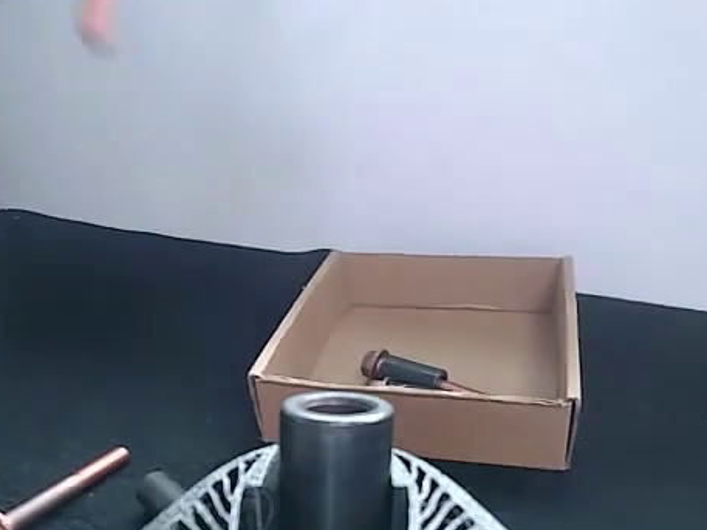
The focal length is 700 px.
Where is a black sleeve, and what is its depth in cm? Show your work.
Location: (338, 509)
Edge pixels: (276, 509), (392, 511)
Span in the image = sqrt((392 - 276)^2 + (511 - 509)^2) = 116 px
Physical span ≈ 2.0 cm
Depth = focal length * physical span / span in the image = 700 * 2.0 / 116 = 12.1 cm
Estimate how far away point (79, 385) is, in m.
0.457
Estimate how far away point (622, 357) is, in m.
0.407
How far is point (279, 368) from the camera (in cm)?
37.4
